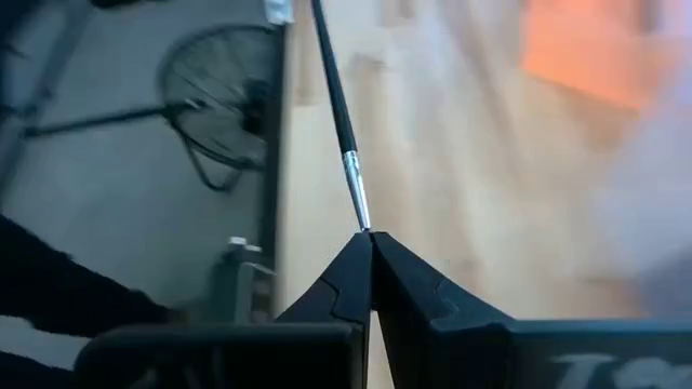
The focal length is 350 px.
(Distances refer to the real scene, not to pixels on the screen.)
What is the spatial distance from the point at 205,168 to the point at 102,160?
0.615m

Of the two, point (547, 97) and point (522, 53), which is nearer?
point (547, 97)

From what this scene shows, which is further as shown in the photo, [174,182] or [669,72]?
[174,182]

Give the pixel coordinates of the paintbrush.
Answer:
[337,98]

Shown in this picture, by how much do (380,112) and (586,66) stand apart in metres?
0.176

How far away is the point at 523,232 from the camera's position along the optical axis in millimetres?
240

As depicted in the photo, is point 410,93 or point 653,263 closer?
point 653,263

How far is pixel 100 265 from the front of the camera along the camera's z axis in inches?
51.38

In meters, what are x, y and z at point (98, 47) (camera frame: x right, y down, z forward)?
(-1.436, -0.845, 2.032)

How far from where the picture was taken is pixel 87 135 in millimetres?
1678

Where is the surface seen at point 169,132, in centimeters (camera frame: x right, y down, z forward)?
(-78.2, -26.4, 156.0)

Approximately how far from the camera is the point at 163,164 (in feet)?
4.843

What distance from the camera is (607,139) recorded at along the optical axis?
258 mm

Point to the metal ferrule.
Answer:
(357,200)

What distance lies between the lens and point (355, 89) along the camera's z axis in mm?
331

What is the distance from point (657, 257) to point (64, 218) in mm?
1848

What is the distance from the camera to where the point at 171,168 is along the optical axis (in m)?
1.457

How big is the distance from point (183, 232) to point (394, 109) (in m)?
1.192

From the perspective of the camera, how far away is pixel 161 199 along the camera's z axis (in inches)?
54.69
